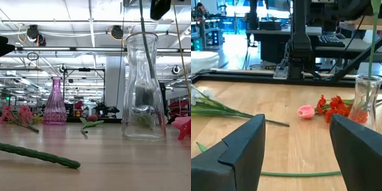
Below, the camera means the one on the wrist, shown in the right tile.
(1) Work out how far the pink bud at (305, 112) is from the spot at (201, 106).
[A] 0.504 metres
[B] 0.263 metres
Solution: [B] 0.263 metres
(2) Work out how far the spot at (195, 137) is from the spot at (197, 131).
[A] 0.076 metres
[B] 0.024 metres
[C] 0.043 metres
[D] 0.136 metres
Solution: [B] 0.024 metres
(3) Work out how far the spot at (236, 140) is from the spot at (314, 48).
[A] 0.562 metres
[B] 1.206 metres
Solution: [B] 1.206 metres
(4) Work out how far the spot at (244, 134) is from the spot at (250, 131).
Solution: 0.004 metres.
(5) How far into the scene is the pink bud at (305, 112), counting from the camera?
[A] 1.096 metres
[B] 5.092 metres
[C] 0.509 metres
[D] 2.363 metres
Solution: [C] 0.509 metres
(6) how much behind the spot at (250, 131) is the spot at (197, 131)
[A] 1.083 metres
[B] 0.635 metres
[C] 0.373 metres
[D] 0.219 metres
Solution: [C] 0.373 metres
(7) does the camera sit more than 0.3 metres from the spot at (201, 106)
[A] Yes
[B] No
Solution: [A] Yes
